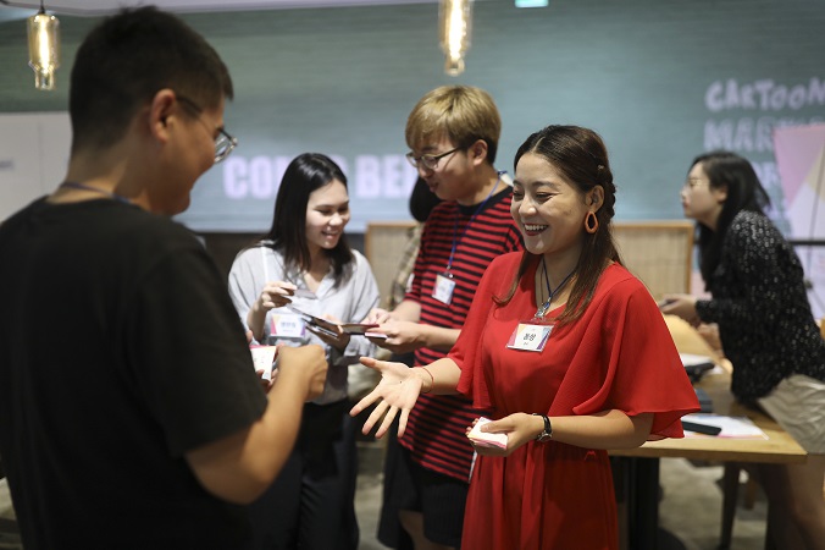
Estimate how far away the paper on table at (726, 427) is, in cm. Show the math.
Edge pixels: (684, 432), (766, 435)
True size ≈ 28.5 cm
Size in the image = sqrt((766 - 684)^2 + (435 - 432)^2) = 82 px
Focal length ≈ 720 px
Depth = focal length * true size / size in the image = 720 * 28.5 / 82 = 250.2 cm
